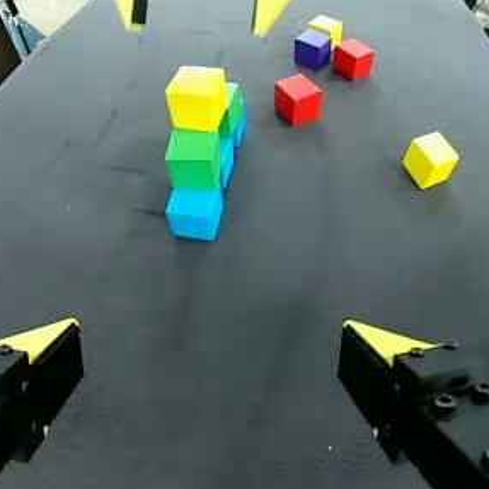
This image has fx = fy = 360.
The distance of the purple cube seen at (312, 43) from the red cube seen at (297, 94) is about 9.0 cm.
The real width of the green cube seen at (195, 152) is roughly 3.4 cm.
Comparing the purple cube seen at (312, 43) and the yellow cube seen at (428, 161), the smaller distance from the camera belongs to the yellow cube.
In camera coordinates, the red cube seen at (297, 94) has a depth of 29.0 cm.
